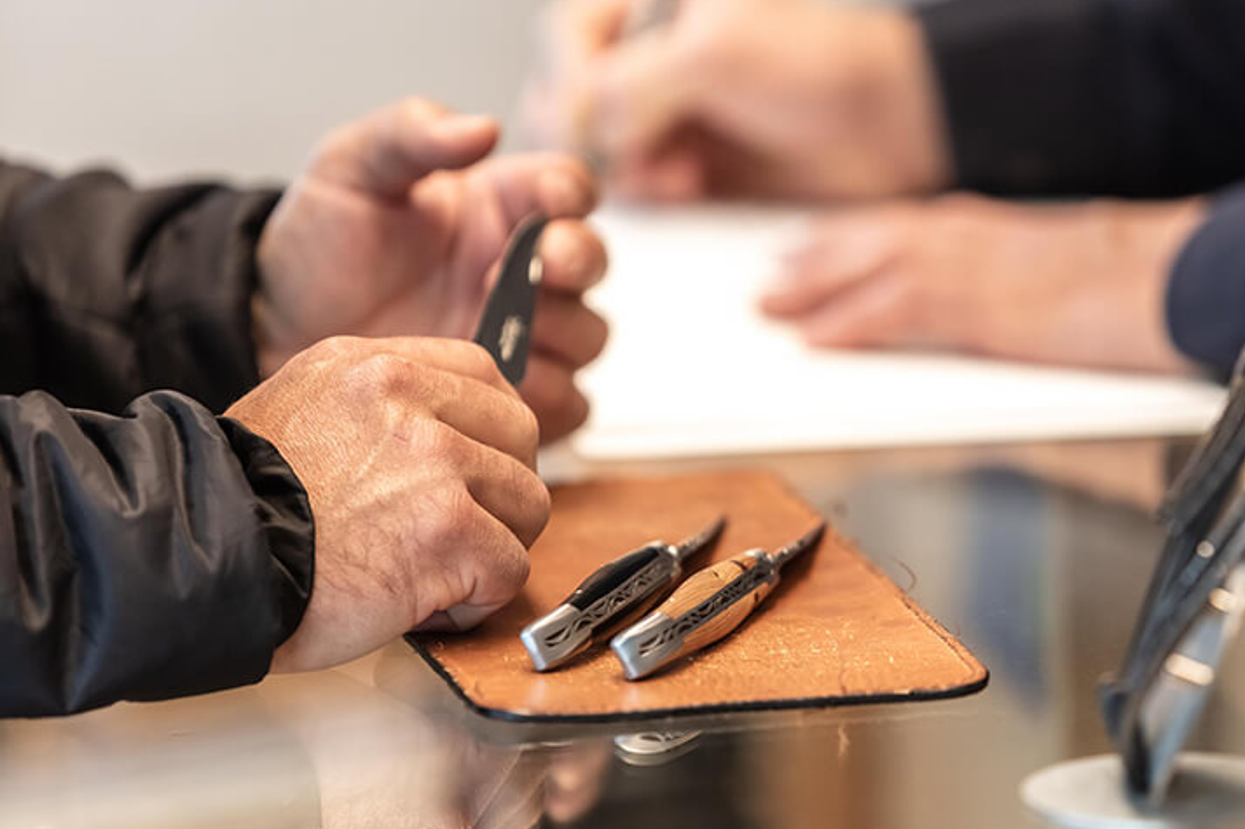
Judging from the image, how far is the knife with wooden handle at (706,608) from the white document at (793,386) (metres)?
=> ~0.357 m
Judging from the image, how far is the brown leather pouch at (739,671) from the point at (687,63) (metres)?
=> ~0.720 m
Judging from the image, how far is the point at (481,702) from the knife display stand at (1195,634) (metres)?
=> ~0.232 m
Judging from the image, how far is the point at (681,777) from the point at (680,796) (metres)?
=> ~0.010 m
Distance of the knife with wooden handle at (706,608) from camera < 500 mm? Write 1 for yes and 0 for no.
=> 0
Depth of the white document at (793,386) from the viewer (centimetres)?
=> It's 127.5 cm away.
